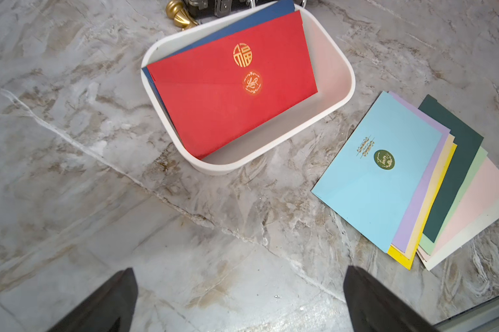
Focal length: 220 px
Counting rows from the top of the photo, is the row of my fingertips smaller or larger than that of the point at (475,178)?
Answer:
The row number is larger for the fingertips.
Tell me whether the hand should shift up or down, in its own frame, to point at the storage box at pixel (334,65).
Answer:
To aim directly at the storage box at pixel (334,65), the end effector must shift, in its own frame, up.
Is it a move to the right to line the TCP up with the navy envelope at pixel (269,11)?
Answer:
yes
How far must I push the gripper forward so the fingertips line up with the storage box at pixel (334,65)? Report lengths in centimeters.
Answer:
Around 25.3 centimeters to go.
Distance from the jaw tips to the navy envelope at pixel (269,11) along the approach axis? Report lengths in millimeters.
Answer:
259 millimeters in the pointing direction.
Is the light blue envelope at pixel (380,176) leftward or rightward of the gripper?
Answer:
The light blue envelope at pixel (380,176)? right.
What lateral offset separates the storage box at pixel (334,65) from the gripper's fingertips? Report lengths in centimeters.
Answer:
It's 12.7 centimeters to the right.
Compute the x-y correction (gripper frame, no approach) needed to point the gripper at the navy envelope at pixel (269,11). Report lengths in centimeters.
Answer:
Move 3.7 centimeters to the right and 11.7 centimeters up.
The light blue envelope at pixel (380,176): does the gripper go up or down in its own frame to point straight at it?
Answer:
You'd move down.
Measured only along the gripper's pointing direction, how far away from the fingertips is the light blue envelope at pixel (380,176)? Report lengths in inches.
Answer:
8.1 inches along the approach axis.
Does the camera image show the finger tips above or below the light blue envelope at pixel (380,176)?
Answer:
In the camera image, the finger tips are below the light blue envelope at pixel (380,176).
